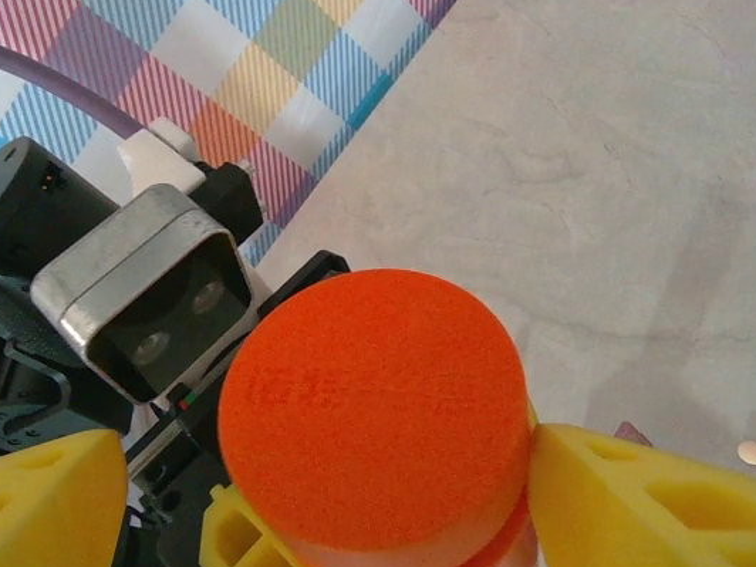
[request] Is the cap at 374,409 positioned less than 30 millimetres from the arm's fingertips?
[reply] yes
